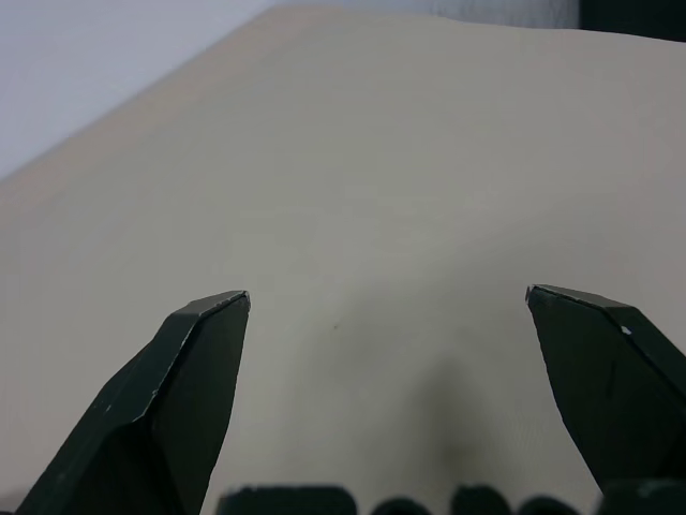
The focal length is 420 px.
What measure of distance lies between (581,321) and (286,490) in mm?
63

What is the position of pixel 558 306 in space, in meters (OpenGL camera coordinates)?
(0.047, -0.010, -0.089)

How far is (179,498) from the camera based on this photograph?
0.209 ft

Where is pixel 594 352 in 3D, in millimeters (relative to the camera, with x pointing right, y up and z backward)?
(47, -17, -77)

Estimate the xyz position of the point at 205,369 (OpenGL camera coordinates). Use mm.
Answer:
(-23, -19, -73)

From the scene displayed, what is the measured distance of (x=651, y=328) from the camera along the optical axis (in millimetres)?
72

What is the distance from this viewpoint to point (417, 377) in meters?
0.153

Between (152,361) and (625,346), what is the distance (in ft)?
0.253

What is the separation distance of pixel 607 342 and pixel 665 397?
1.3cm

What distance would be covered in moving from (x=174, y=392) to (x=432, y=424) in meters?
0.102

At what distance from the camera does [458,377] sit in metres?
0.146

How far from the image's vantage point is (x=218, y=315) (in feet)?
0.266

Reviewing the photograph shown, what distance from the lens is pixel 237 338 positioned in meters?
0.092

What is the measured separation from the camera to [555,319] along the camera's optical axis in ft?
0.299

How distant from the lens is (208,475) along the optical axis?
0.238ft

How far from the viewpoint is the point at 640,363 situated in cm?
6.6
